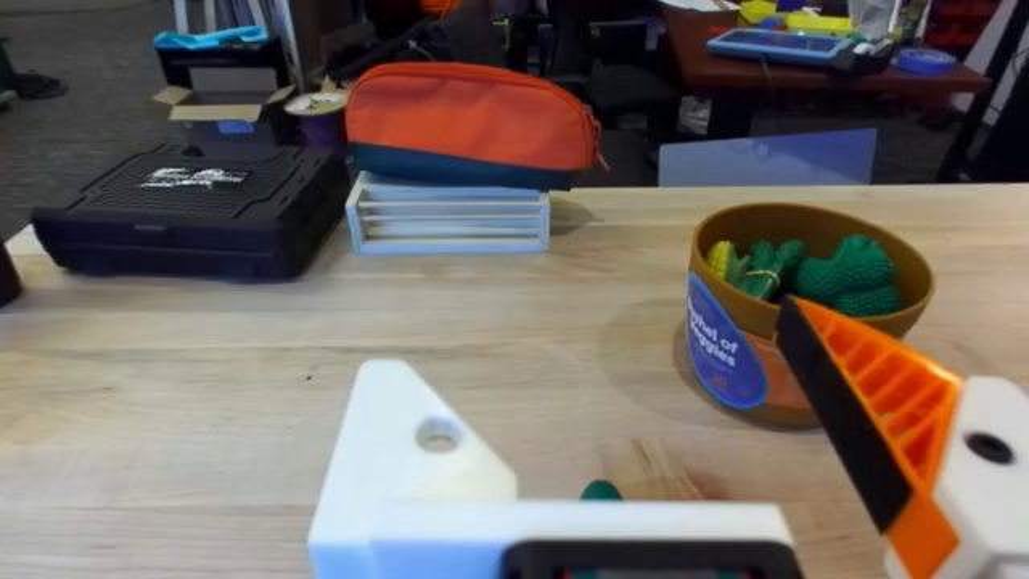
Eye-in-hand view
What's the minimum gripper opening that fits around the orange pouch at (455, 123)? 10.3 centimeters.
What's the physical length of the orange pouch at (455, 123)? 23.0 centimeters.
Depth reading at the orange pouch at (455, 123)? 52.3 centimeters.
